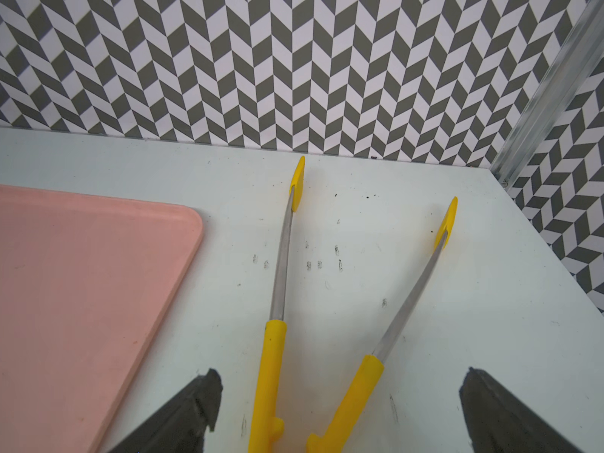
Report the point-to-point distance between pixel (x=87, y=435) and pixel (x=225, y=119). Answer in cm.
approx. 34.8 centimetres
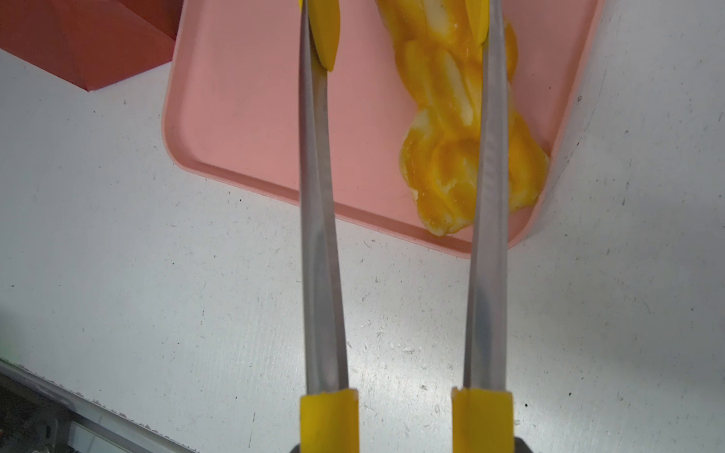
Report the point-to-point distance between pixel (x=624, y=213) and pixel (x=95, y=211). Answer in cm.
approx. 37.3 centimetres
